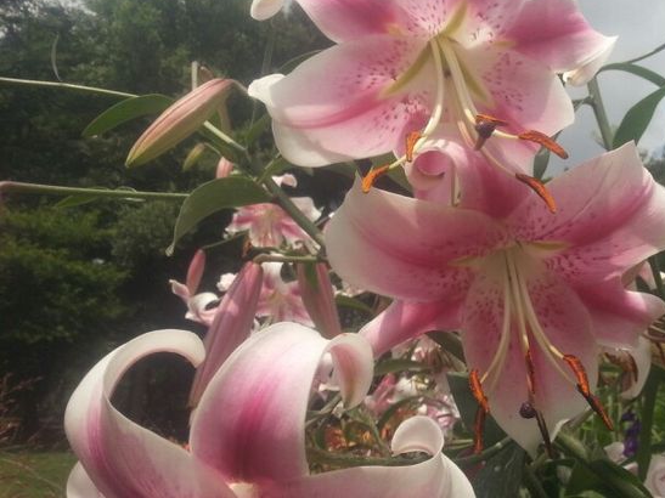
Please tell me the depth of the elongated lily bud at pixel (229, 326) as seen from the camera. Answer in cm. No need to be exact. Leave out the unit. -> 70
